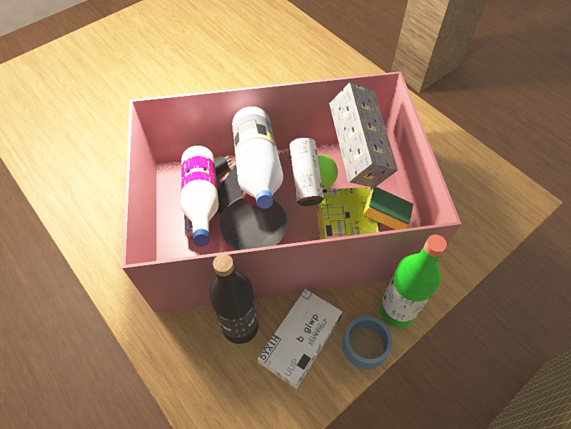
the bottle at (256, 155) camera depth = 34.5 inches
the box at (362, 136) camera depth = 36.0 inches
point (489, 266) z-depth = 40.3 inches
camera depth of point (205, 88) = 51.9 inches
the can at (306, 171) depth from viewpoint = 35.8 inches
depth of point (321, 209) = 38.8 inches
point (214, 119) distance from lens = 42.1 inches
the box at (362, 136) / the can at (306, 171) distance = 5.2 inches
